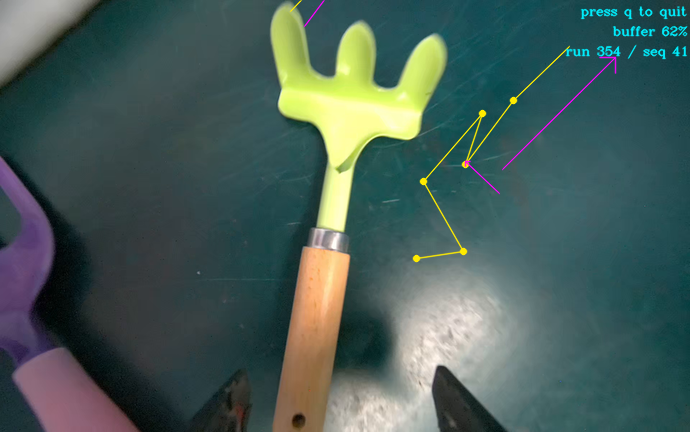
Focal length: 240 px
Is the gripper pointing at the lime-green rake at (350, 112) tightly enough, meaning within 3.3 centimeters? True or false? false
